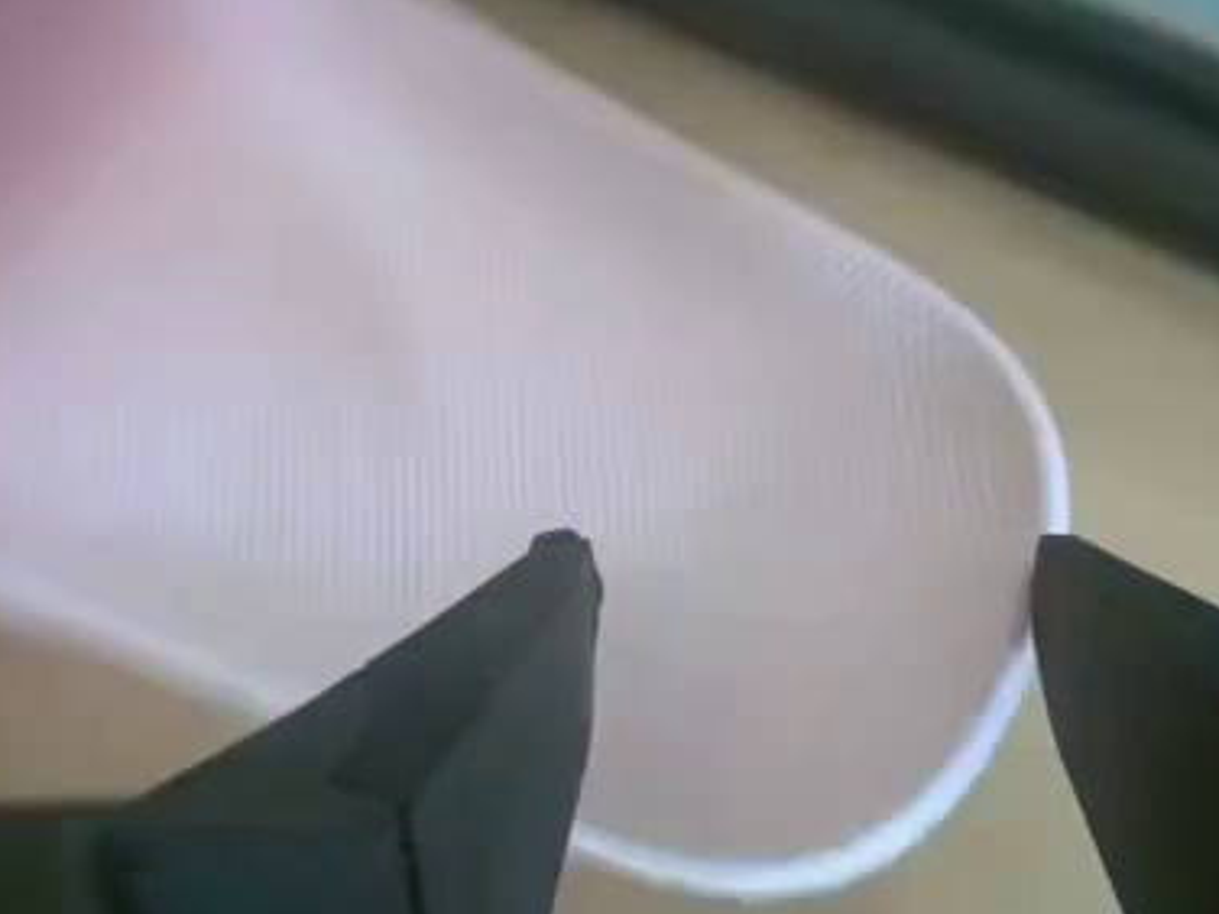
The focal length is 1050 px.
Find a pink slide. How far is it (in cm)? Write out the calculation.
Position in the image: (228, 303)
Edges: (239, 704), (454, 10)
Size in the image = sqrt((454 - 239)**2 + (704 - 10)**2) = 727 px
Physical size ~ 10.2 cm
Distance from the camera = focal length * physical size / size in the image = 1050 * 10.2 / 727 = 14.7 cm
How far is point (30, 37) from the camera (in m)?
0.135
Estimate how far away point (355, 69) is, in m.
0.150
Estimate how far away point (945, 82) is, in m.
0.144
